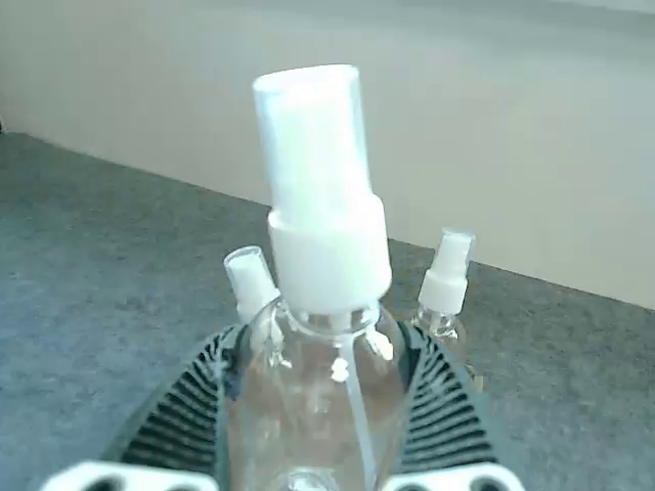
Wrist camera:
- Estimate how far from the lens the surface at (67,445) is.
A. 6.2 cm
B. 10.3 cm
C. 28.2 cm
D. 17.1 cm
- C.
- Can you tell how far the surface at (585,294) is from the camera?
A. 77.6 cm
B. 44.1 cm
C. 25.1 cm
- B.
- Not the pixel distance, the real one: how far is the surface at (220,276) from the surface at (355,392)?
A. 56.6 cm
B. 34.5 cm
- B.
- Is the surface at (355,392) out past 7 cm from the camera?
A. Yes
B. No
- A.
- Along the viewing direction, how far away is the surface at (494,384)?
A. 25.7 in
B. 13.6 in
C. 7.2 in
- B.
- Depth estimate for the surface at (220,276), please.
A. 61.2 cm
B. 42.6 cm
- B.
